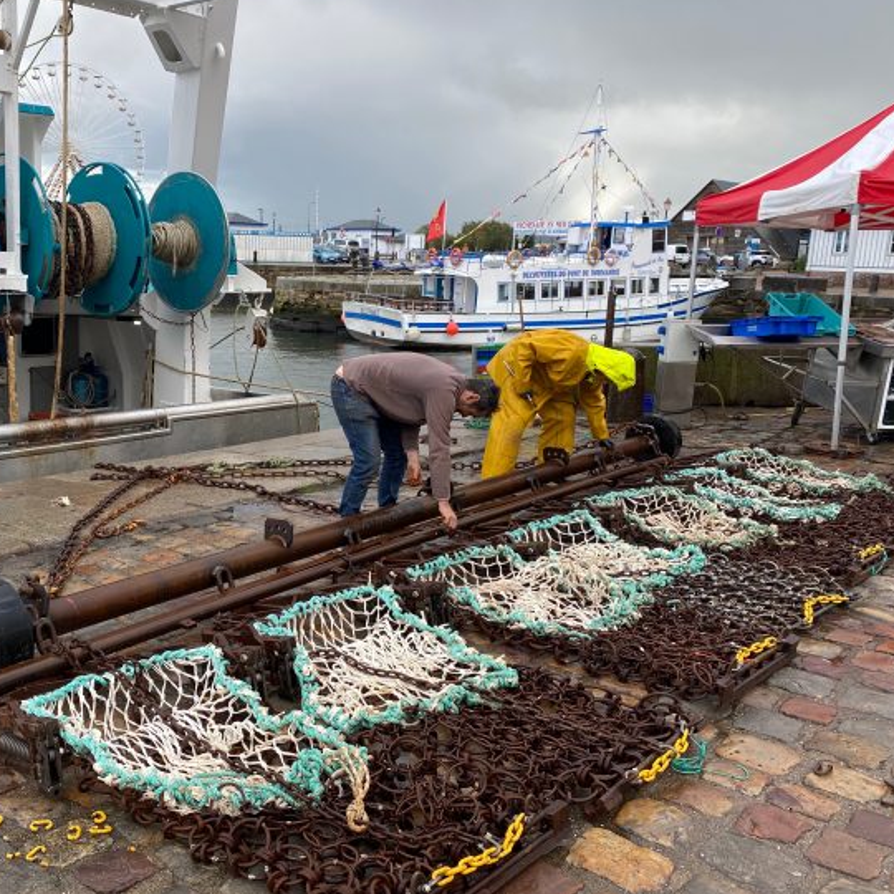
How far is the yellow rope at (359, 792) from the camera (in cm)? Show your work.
Edge pixels: (348, 744), (364, 831)
Real size ≈ 28.9 cm
Size in pixels = √((364 − 348)² + (831 − 744)²) = 88 px
Focal length ≈ 950 px
Distance from the camera = focal length × real size ÷ size in pixels = 950 × 28.9 ÷ 88 = 312.0 cm
